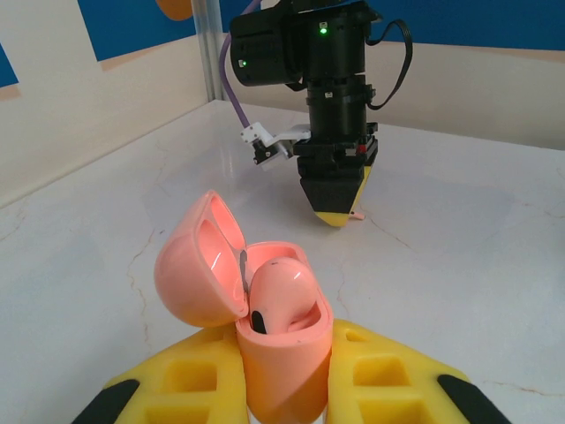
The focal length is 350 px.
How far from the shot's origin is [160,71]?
660 mm

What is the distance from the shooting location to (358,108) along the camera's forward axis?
323 mm

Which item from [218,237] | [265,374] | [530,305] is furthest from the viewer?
[530,305]

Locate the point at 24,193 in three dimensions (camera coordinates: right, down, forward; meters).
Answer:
(-0.371, -0.023, 0.492)

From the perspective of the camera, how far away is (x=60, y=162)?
0.529 m

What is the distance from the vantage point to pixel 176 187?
1.538 ft

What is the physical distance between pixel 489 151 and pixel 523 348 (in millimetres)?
350

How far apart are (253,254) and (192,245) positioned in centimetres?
4.3

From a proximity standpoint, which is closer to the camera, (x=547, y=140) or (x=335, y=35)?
(x=335, y=35)

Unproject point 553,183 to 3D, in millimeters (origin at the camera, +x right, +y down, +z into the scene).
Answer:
(349, -35, 444)

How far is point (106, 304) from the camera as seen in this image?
311 mm

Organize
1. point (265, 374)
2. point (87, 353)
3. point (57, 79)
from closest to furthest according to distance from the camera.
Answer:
point (265, 374)
point (87, 353)
point (57, 79)

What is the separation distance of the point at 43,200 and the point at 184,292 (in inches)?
19.40

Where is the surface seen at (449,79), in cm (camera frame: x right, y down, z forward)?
(28.4, -22.2, 58.8)

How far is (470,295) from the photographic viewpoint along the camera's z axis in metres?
0.303

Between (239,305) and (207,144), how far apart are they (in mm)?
537

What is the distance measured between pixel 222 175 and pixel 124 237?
6.31 inches

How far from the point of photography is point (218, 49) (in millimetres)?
751

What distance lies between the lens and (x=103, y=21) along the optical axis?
0.541 metres

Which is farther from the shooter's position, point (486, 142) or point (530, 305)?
point (486, 142)

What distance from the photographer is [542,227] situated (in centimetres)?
37.4

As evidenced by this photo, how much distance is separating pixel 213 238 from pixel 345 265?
10.56 inches

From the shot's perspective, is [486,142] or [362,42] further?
[486,142]
